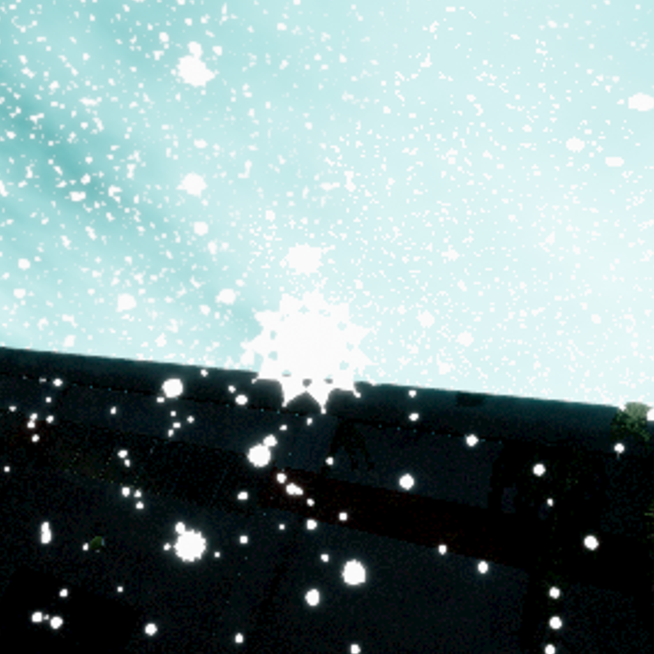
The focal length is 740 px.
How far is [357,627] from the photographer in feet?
48.9

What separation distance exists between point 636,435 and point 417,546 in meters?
4.89

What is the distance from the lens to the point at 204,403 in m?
21.0

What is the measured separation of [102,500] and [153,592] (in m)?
3.77

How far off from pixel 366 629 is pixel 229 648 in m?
3.11

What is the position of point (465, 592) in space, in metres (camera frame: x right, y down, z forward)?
(2.69, 5.08, 14.13)

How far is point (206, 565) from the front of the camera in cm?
1773

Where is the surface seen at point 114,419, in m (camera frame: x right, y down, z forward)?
(-6.27, 2.81, 22.65)

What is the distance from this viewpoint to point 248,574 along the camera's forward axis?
16.7 meters

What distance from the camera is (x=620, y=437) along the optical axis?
1397cm

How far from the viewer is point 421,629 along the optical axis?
14.2 m

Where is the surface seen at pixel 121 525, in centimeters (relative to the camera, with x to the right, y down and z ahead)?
(-530, 524, 1992)

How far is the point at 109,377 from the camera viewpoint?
77.5 ft

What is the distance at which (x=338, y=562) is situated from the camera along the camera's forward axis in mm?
15932

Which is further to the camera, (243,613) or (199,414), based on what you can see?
(199,414)

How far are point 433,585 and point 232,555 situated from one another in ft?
17.0

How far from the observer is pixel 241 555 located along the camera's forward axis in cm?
1736

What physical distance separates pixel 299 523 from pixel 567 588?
622cm

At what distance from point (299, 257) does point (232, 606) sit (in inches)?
580
